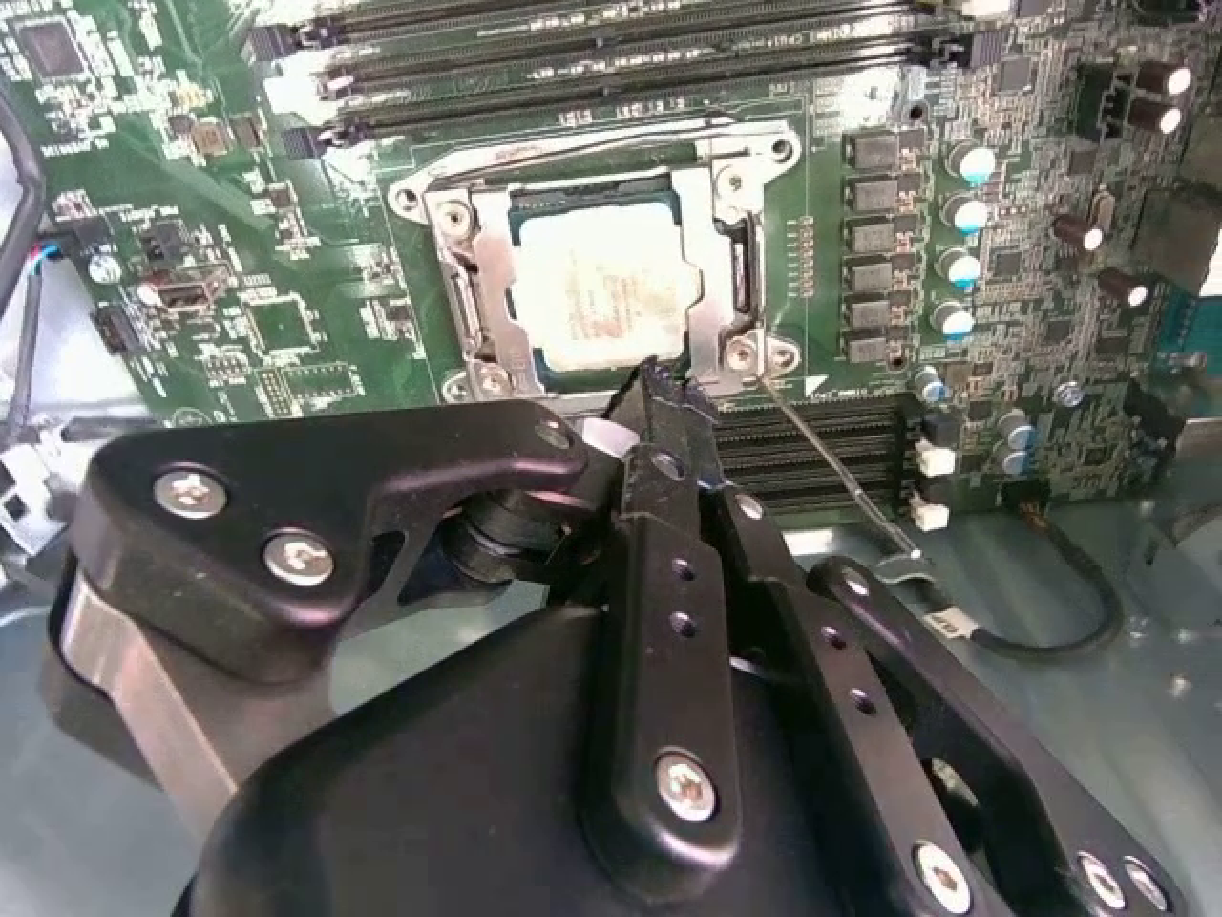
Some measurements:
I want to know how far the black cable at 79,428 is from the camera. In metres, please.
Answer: Approximately 0.250 m.
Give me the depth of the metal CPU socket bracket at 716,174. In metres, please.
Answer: Approximately 0.182 m.
